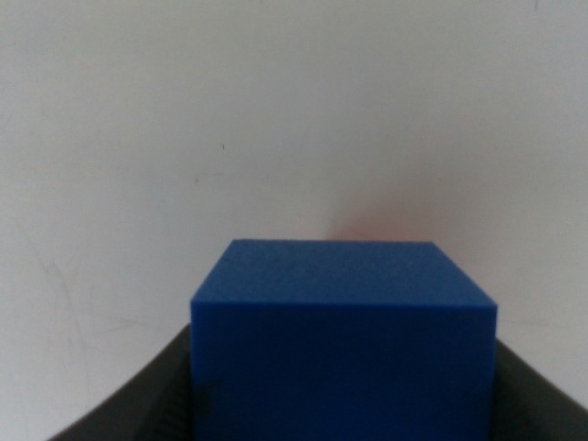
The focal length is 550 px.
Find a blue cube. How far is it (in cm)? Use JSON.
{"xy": [339, 331], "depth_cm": 10.5}
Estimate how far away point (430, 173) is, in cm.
24.4
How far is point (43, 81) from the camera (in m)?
0.25
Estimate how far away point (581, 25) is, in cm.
23.9
